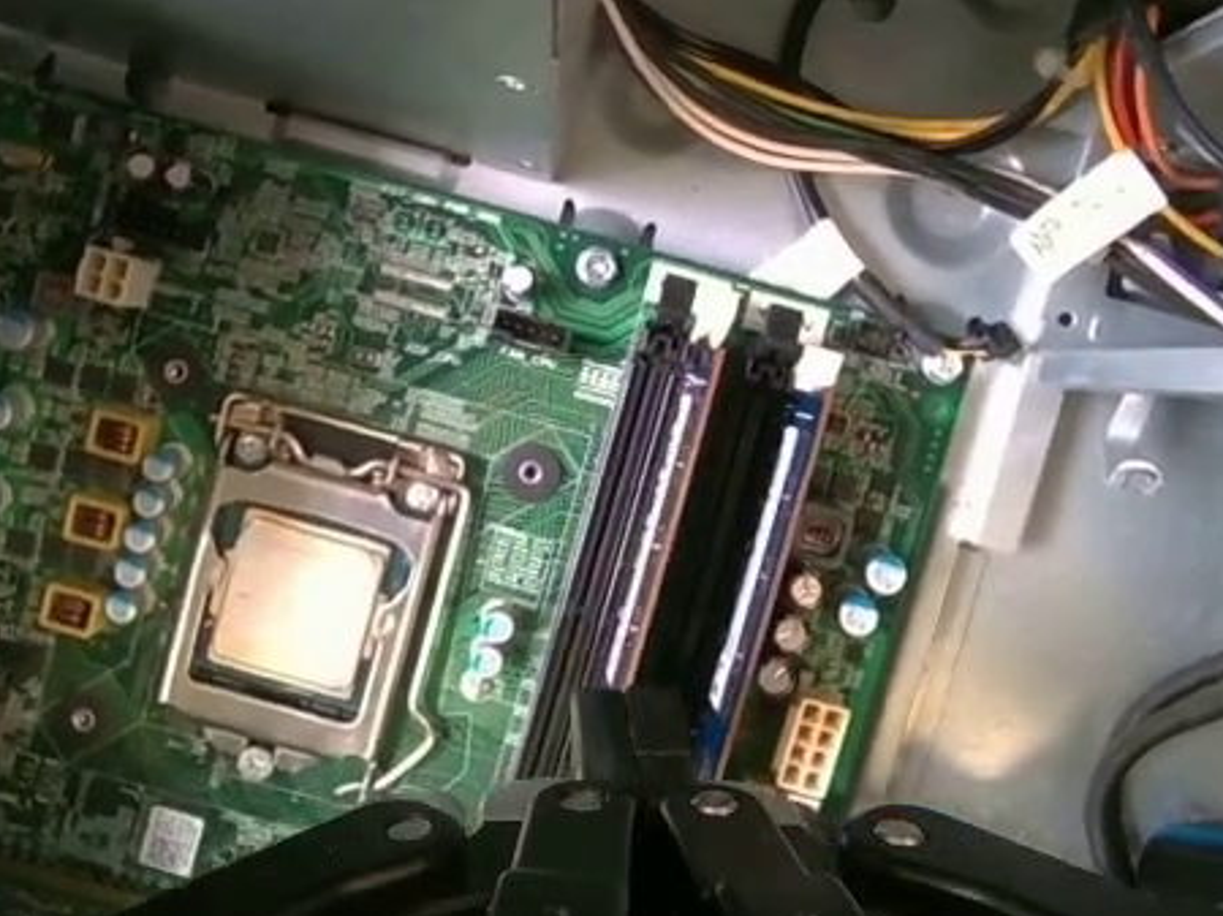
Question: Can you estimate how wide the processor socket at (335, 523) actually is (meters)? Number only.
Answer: 0.049

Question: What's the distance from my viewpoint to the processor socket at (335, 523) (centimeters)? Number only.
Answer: 21.4

